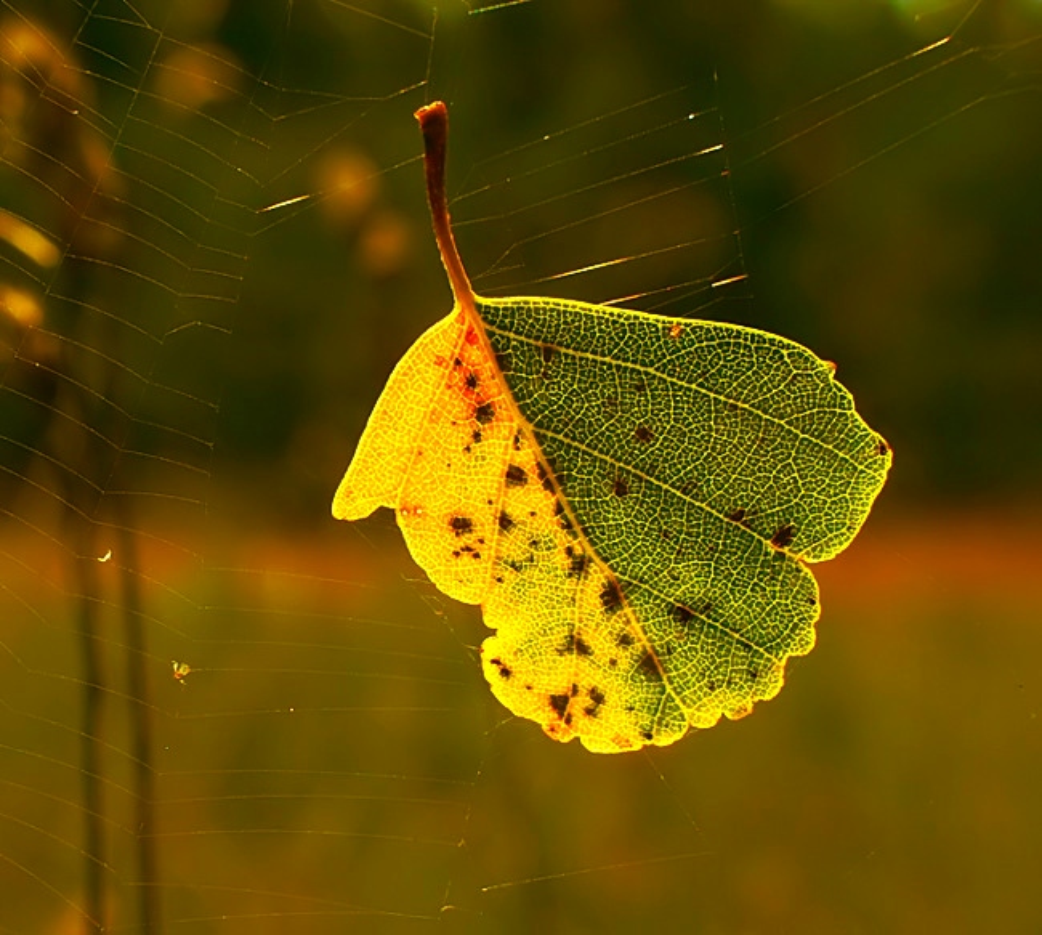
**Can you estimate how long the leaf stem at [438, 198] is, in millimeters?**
Roughly 14 mm.

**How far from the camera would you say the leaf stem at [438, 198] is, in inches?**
The depth is 3.9 in.

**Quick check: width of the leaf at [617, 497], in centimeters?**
3.8 cm or so.

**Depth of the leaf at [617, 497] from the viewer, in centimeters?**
That's 11.2 cm.

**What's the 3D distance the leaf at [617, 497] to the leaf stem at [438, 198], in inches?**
I'd say 1.1 in.

